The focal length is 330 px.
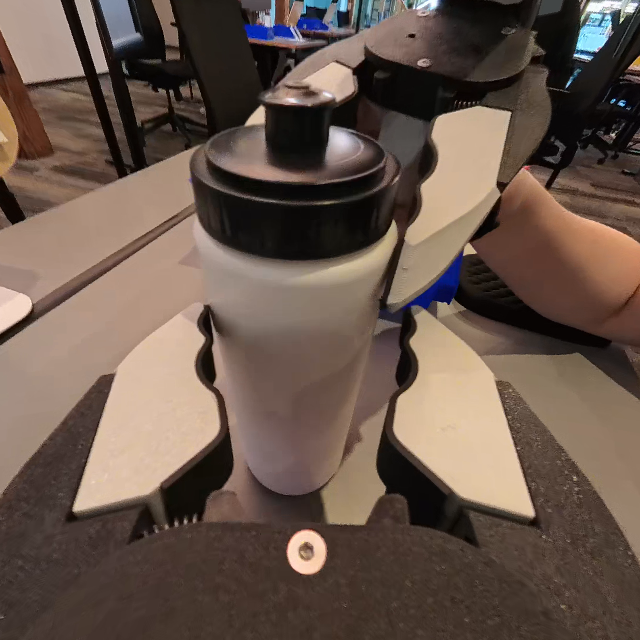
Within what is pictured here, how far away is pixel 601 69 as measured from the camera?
1.535 m

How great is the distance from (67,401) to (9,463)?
0.165 feet

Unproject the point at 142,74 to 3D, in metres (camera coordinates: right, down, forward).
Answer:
(-1.379, -1.904, 2.497)

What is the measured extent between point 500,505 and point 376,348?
0.888 ft

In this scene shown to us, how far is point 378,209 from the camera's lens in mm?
90

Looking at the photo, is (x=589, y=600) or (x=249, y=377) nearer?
(x=589, y=600)

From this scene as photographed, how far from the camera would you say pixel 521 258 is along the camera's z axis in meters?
0.295

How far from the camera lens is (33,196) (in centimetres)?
193.3

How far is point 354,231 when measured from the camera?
0.289ft

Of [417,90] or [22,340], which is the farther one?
[22,340]

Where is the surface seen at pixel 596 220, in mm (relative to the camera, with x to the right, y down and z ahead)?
(2073, -753, 2525)

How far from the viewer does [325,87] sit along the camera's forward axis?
145 mm

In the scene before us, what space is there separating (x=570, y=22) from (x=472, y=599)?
235.2 cm

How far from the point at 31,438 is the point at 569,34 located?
7.865 ft

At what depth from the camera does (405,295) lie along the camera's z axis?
0.107m

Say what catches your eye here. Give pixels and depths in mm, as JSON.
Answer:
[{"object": "black lid", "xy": [294, 196], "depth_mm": 80}, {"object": "grey table", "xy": [49, 335], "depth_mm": 293}, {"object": "white bottle", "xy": [292, 356], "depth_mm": 114}]

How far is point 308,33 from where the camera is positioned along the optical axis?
429.1 cm
